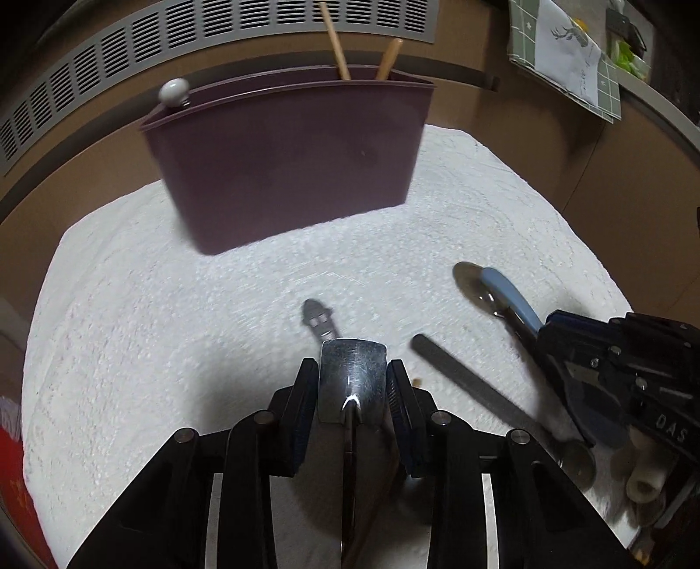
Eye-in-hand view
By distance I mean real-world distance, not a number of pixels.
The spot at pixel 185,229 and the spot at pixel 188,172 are 8.5 centimeters apart.
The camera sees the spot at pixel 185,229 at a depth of 18.9 centimeters.
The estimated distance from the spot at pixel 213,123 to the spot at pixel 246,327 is 11.5 centimeters.
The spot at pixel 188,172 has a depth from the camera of 12.0 centimeters.
